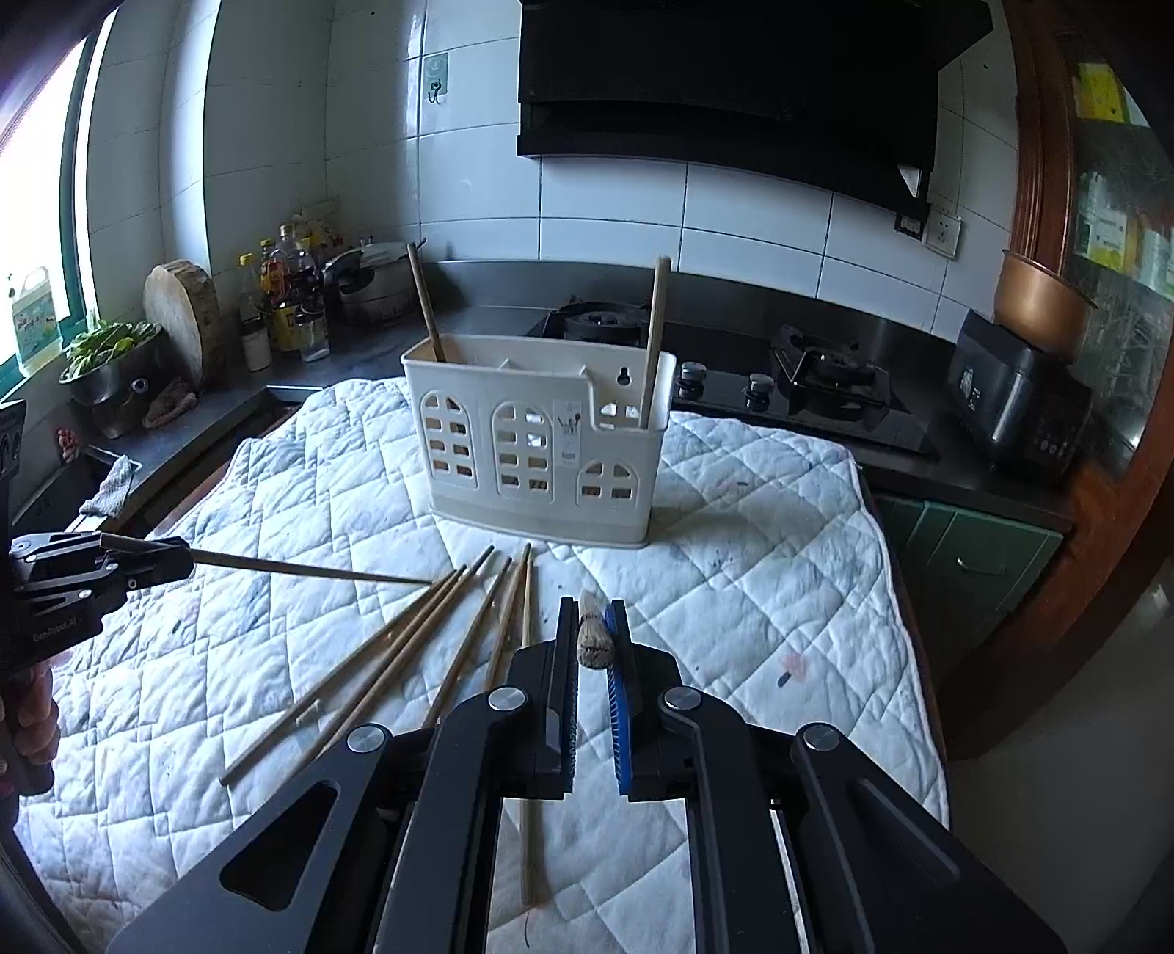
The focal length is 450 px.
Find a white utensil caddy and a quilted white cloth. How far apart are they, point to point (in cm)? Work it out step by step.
White utensil caddy: at (532, 442), depth ≈ 31.3 cm
Quilted white cloth: at (760, 574), depth ≈ 33.8 cm
Offset in the image plane ≈ 20.3 cm
Depth offset = 33.8 − 31.3 = 2.5 cm
Total distance = √(offset in the image plane² + depth offset²) = √(20.3² + 2.5²) = 20.5 cm
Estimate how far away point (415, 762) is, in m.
0.07
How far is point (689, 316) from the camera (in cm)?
95.3
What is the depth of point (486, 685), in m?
0.25
